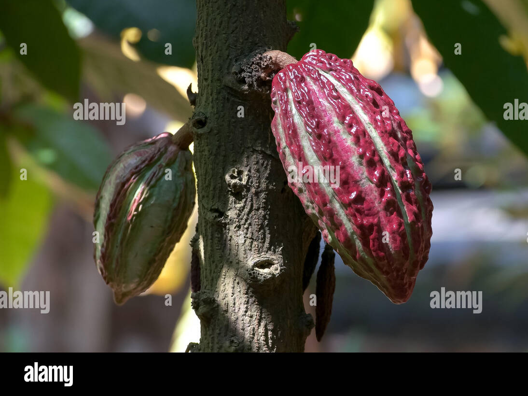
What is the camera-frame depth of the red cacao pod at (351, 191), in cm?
80.4
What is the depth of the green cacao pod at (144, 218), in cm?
89.3
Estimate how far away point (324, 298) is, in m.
0.867
